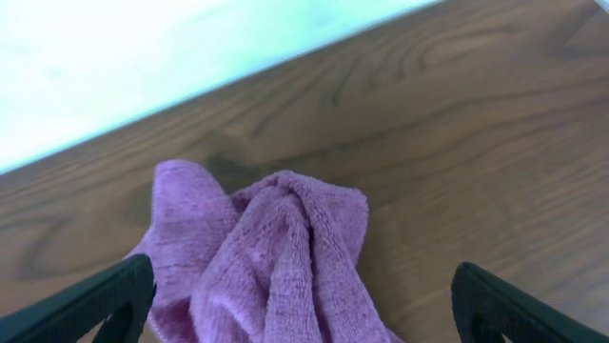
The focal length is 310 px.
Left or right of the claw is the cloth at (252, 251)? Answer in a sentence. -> Aligning the TCP with the cloth at (252, 251) requires a shift to the left.
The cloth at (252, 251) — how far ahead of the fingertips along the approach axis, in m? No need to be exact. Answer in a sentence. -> In the pointing direction, the distance still to close between the jaws and the cloth at (252, 251) is 0.07 meters.
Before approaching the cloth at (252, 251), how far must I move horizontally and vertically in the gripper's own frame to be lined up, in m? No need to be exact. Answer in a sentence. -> To line the gripper up with the cloth at (252, 251) in its own frame, it should move 0.03 meters left and 0.04 meters down.
